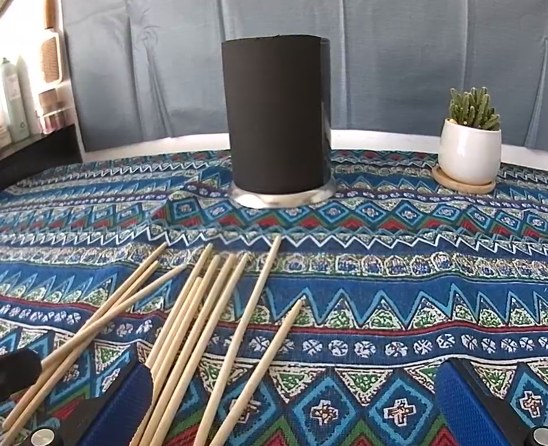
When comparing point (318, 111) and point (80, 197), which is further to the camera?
point (80, 197)

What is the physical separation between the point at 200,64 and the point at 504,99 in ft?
1.78

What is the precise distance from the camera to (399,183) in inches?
14.96

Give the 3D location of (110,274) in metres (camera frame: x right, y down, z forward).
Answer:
(-0.129, 0.037, 0.253)

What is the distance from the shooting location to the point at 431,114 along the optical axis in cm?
54.5

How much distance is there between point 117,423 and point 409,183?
37.2cm

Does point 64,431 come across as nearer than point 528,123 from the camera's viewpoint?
Yes

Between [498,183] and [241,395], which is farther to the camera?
[498,183]

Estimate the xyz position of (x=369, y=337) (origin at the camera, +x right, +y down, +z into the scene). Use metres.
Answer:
(0.053, 0.063, 0.183)

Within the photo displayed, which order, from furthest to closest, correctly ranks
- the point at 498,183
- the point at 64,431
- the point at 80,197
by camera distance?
the point at 80,197, the point at 498,183, the point at 64,431

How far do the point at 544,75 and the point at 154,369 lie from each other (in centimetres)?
70.3

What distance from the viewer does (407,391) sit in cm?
14.5

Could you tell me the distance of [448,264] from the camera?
0.23 m

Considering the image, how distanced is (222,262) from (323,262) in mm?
75

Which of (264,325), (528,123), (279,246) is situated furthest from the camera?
(528,123)

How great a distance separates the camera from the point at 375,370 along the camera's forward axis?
162 mm

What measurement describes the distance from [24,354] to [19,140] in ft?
2.67

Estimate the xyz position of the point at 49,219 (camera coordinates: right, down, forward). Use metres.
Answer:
(-0.279, -0.012, 0.375)

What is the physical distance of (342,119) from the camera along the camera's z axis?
1.929 ft

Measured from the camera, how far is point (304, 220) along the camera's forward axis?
312mm

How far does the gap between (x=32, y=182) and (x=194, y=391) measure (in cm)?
60.2

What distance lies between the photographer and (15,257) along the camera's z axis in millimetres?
295

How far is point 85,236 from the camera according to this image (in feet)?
1.06
